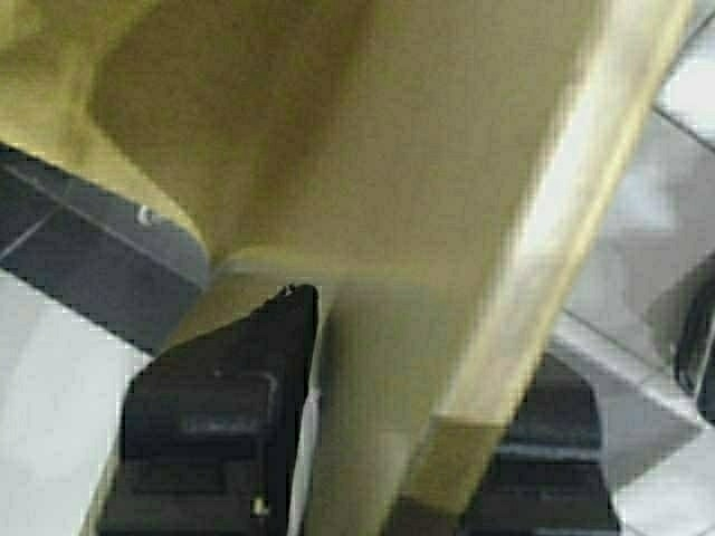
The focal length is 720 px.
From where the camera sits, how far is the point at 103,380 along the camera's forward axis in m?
0.91

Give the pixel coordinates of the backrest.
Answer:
[446,223]

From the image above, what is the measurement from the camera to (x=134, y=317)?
1.01 m

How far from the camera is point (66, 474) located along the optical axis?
800 millimetres

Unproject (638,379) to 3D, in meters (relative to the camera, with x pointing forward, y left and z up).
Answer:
(1.026, -0.351, -0.181)

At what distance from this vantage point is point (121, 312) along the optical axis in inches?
39.59

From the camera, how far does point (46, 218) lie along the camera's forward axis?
103.3 centimetres

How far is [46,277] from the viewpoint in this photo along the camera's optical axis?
0.96 metres

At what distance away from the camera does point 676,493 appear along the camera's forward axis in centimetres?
111.9

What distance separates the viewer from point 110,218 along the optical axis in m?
1.05

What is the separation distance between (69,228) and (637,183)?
0.79 m

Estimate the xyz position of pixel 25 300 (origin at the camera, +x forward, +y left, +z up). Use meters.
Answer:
(0.914, 0.463, -0.063)

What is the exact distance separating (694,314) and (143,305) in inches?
30.01

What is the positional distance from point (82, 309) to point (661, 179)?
76.0 cm

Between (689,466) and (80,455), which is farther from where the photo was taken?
(689,466)

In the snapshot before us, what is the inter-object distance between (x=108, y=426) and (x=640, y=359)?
2.308 ft
